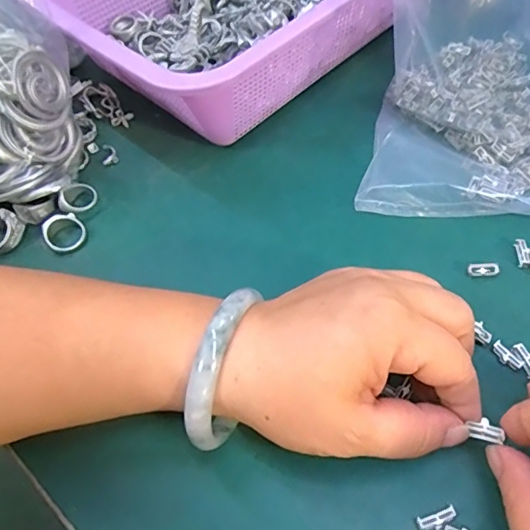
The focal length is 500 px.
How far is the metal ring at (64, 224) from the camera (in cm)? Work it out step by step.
Endpoints: (41, 234), (87, 234)
Real size ≈ 2.8 cm
Size in the image = 87 - 41 = 46 px
Distance = focal length * real size / size in the image = 500 * 2.8 / 46 = 30.4 cm
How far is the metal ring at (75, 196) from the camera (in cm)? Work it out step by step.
Endpoints: (57, 197), (98, 197)
Real size ≈ 2.6 cm
Size in the image = 98 - 57 = 41 px
Distance = focal length * real size / size in the image = 500 * 2.6 / 41 = 31.7 cm
